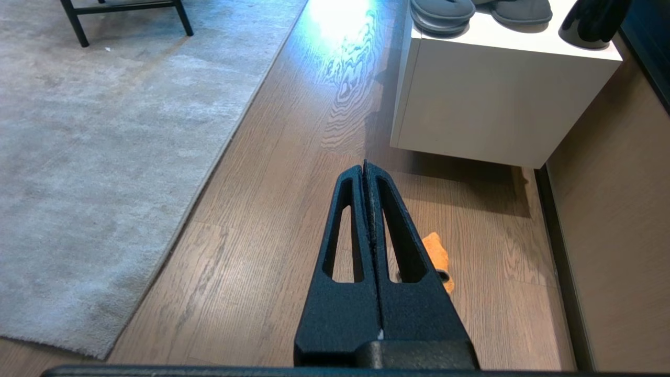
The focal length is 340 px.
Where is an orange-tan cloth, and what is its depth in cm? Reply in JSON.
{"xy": [436, 245], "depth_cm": 80.2}
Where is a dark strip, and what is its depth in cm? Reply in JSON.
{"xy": [566, 283], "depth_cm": 73.1}
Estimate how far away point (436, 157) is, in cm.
102.0
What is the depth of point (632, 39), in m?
0.655
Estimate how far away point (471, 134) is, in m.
0.804
